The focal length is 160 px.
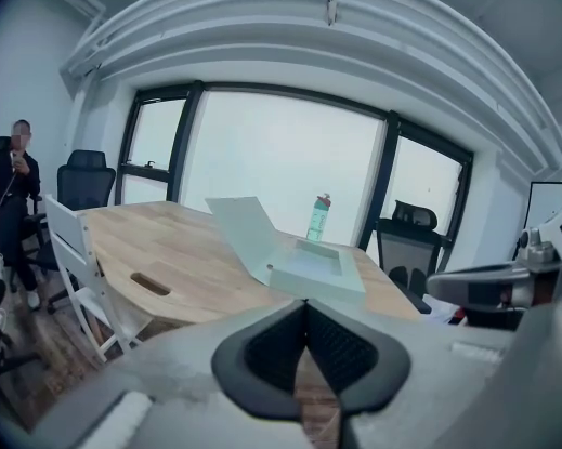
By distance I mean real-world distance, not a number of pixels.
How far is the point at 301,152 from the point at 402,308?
3.746 feet

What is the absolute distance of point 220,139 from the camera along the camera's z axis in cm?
124.7

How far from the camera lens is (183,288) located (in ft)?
1.082

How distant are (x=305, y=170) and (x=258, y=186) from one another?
391 mm

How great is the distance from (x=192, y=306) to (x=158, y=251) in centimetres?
25.8

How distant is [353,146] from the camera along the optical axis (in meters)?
1.086

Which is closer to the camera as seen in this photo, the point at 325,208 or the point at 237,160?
the point at 325,208

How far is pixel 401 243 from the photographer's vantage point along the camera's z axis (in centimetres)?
83.8

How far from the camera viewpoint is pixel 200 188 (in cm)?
135.8

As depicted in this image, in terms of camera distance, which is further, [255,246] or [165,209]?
[165,209]

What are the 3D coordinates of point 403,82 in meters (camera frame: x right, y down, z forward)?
(0.750, -0.901, 0.644)

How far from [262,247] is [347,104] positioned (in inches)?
47.37

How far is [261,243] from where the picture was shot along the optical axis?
56.2 cm

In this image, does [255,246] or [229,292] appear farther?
[255,246]

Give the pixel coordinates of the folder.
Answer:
(312,266)

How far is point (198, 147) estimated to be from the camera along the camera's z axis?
129.4 centimetres

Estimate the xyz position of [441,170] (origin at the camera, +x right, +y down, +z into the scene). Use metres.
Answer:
(1.336, -0.447, 0.950)

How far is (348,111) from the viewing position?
1038 mm
